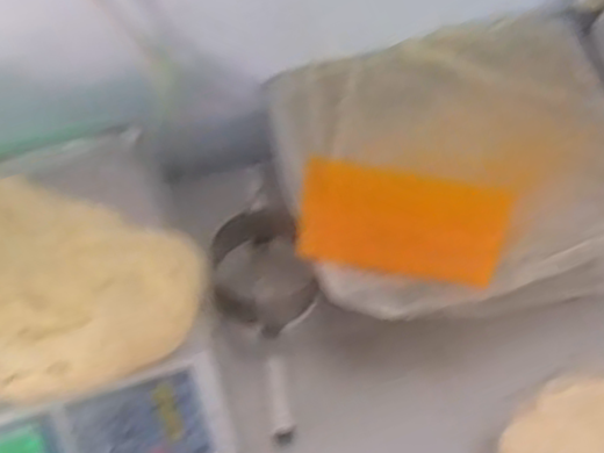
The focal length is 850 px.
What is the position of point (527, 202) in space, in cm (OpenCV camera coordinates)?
(19.9, -2.1, 74.8)

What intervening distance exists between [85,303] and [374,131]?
1.050 ft

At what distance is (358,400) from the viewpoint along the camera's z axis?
0.791m

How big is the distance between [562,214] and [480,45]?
0.208m

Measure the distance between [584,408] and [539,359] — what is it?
0.386ft

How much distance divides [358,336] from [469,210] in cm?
16.2

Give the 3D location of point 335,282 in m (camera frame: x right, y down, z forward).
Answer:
(0.028, 0.048, 0.718)

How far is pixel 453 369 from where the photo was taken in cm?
80.0

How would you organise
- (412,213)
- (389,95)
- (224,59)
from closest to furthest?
(412,213) → (389,95) → (224,59)

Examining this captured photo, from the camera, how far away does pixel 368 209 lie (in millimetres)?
747

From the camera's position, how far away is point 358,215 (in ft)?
2.437

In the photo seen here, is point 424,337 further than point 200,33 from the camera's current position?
No

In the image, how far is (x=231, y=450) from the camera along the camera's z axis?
2.306 ft

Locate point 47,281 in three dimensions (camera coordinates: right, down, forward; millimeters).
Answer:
(-186, 40, 623)

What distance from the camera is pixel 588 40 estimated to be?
2.781 feet

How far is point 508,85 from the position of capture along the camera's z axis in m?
0.816

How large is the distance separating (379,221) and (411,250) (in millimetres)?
39

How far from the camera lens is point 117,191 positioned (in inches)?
29.81

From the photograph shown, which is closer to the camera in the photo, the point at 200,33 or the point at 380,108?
the point at 380,108

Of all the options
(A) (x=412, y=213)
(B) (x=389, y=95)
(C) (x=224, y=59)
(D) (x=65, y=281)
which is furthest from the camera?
(C) (x=224, y=59)

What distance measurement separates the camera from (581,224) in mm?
743

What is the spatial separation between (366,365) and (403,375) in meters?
0.037
